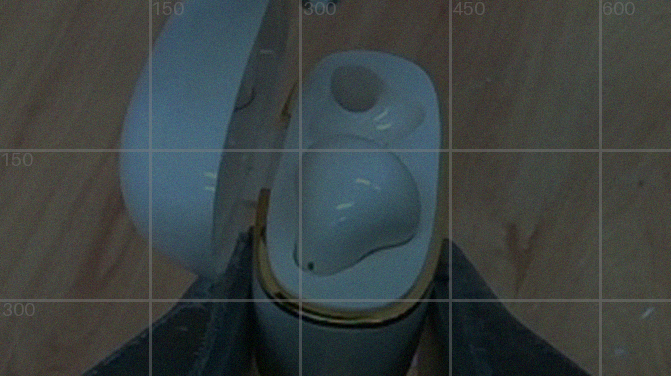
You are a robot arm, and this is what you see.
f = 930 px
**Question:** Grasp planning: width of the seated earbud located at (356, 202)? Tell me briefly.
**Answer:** 0.014 m or so.

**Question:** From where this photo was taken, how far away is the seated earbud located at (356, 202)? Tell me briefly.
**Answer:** Maybe 0.106 m.

